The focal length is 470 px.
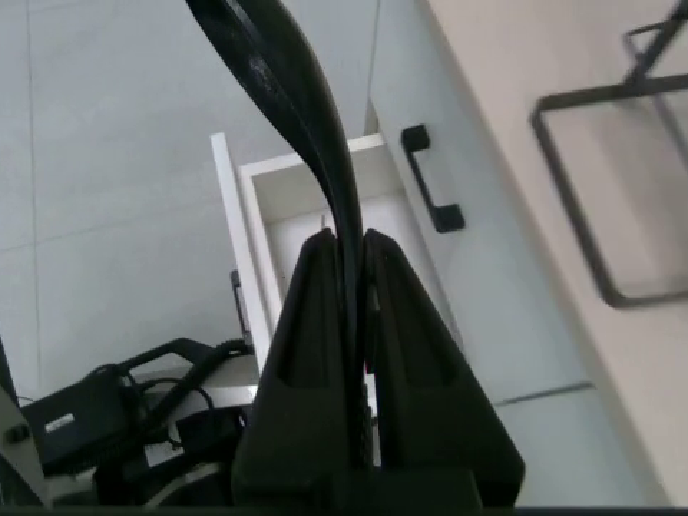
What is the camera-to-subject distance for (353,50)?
58.1 centimetres

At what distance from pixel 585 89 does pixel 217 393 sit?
2.208ft

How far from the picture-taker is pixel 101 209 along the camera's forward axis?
3.584ft

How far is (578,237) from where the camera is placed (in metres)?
0.215

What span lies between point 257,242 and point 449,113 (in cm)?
27.4

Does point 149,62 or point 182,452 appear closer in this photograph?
point 182,452

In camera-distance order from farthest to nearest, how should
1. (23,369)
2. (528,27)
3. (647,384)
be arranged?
(23,369) > (528,27) > (647,384)

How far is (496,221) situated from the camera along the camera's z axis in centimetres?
31.2

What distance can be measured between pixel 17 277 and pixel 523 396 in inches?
44.52

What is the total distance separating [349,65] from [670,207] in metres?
0.485

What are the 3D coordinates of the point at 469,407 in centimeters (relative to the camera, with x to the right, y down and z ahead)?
(2.0, 2.4, 7.6)

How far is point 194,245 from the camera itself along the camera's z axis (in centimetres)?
106.2

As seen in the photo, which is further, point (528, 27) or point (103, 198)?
point (103, 198)

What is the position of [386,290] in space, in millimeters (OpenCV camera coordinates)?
(9, 7, 99)

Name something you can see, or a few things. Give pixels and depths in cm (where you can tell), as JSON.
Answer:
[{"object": "spoon", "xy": [277, 86]}, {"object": "open white drawer", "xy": [237, 214], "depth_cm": 50.6}]

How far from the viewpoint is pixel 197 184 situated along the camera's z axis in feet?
3.655

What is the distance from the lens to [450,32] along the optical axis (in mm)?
257

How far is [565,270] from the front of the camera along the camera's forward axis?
21.4 cm
